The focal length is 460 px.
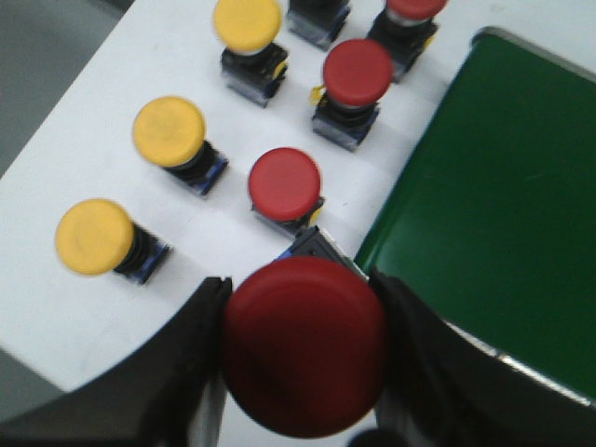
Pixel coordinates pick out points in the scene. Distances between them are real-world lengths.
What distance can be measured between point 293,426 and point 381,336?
0.03 m

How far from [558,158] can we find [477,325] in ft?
0.32

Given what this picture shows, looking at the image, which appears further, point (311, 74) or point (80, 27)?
point (80, 27)

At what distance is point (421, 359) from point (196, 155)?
19.7 centimetres

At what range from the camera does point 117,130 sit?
1.035 feet

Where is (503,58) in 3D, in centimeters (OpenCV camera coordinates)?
(11.1, -7.9, 25.0)

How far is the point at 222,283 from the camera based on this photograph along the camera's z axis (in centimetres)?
11.8

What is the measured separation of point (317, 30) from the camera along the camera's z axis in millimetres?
309

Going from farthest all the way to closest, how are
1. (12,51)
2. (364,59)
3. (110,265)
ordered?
1. (12,51)
2. (364,59)
3. (110,265)

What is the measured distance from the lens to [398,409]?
9.7 cm

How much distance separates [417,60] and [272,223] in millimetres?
158

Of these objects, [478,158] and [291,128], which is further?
[291,128]

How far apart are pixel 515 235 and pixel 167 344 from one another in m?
0.20

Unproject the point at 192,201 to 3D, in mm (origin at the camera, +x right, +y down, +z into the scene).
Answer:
(-71, -1, 305)

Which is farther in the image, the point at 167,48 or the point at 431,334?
the point at 167,48

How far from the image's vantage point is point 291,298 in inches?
3.98

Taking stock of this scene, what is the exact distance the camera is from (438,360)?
0.261ft

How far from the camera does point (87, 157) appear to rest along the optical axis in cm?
31.1

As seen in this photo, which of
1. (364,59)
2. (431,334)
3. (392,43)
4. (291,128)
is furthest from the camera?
(291,128)

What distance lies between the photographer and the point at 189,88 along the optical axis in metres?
0.32

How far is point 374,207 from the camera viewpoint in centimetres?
30.4

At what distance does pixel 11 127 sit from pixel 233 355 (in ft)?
3.96

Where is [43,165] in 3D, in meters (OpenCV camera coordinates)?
(-0.172, -0.025, 0.310)
